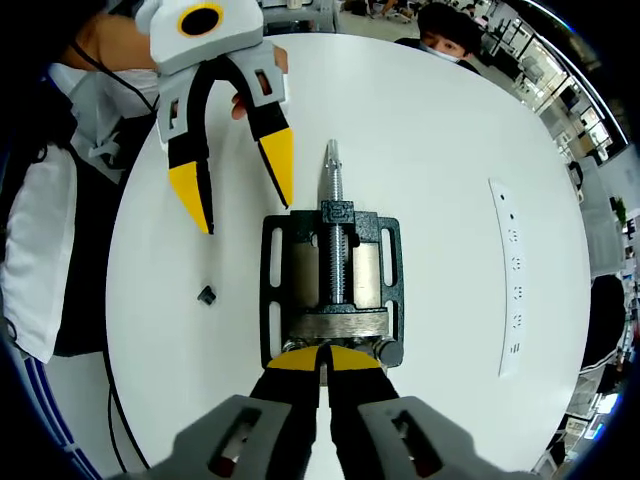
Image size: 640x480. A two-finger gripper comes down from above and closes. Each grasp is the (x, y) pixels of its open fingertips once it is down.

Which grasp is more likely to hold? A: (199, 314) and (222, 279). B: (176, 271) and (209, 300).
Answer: A

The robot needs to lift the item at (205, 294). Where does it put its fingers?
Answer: [[198, 285], [222, 309]]

